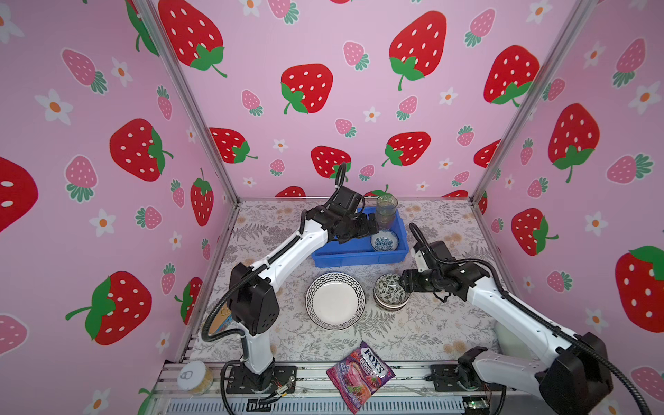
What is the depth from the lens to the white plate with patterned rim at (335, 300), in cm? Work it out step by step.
Edges: (314, 321), (356, 279)
Real size ≈ 20.3 cm
Apparent size = sqrt((356 - 314)^2 + (321 - 279)^2) = 59 px
Focal length ≈ 250 px
Distance = focal length * real size / apparent size = 250 * 20.3 / 59 = 86.0 cm
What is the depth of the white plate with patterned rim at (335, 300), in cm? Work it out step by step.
Edges: (314, 279), (356, 321)
Real size ≈ 20.6 cm
Apparent size = sqrt((356 - 314)^2 + (321 - 279)^2) = 59 px
Distance = focal length * real size / apparent size = 250 * 20.6 / 59 = 87.3 cm
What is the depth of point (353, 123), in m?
0.990
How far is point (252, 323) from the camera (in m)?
0.484
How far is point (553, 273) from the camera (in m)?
0.812
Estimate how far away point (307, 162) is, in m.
1.122
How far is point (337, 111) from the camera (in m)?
0.949
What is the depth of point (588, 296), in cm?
61.5
